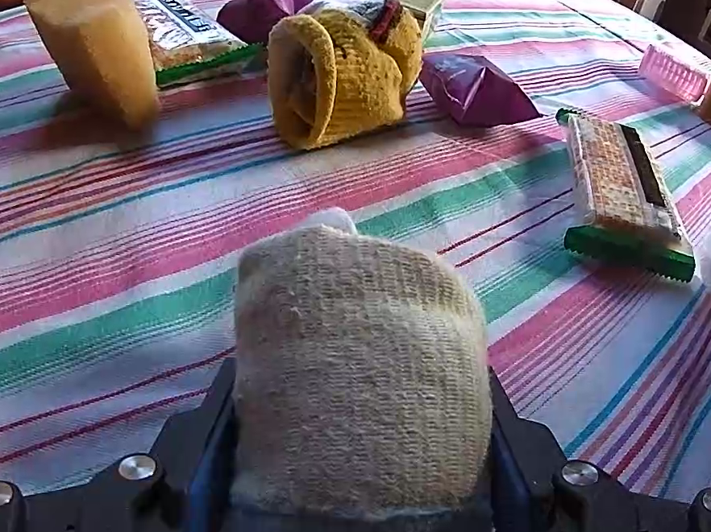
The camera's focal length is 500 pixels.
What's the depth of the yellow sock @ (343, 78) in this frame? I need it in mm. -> 187 millimeters
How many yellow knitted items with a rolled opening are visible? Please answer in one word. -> One
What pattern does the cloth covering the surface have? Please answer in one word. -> Striped
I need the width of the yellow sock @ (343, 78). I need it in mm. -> 66 millimeters
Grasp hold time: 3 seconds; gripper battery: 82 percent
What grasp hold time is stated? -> The stated grasp hold time is 3 seconds.
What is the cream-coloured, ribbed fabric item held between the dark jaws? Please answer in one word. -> Sock
